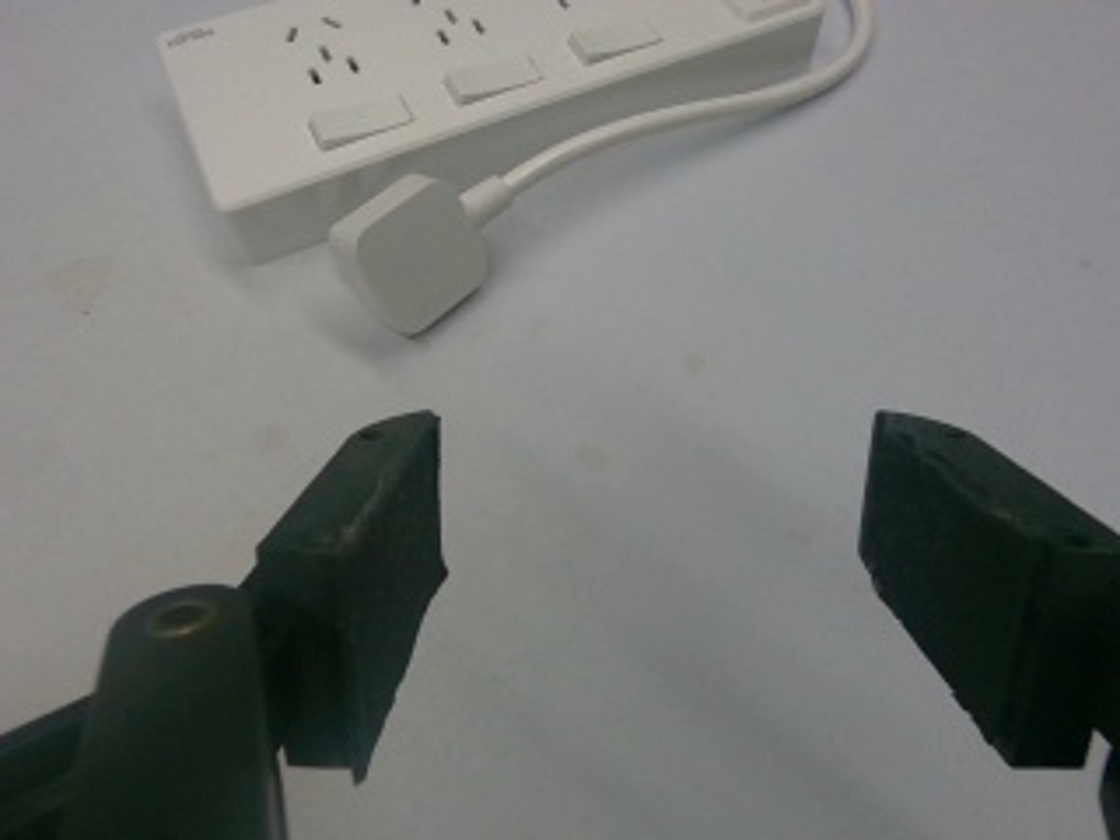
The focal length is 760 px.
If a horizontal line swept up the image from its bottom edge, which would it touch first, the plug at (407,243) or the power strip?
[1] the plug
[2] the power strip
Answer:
[1]
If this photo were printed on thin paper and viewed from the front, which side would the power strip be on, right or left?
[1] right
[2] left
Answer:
[2]
